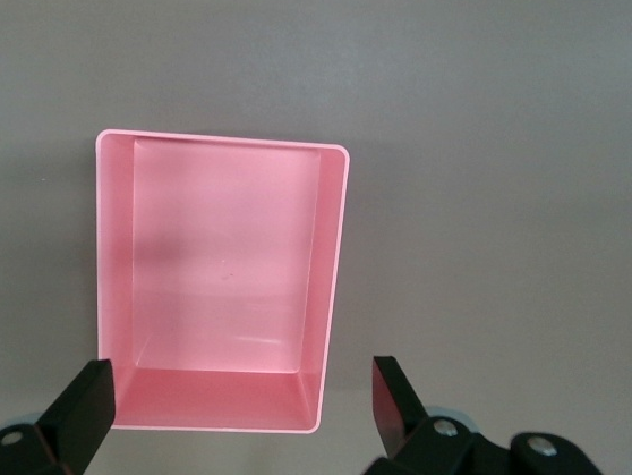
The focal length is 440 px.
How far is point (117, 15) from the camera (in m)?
0.474
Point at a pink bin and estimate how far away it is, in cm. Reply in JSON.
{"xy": [332, 272], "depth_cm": 45.4}
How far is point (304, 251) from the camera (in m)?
0.545
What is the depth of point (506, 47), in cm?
50.4
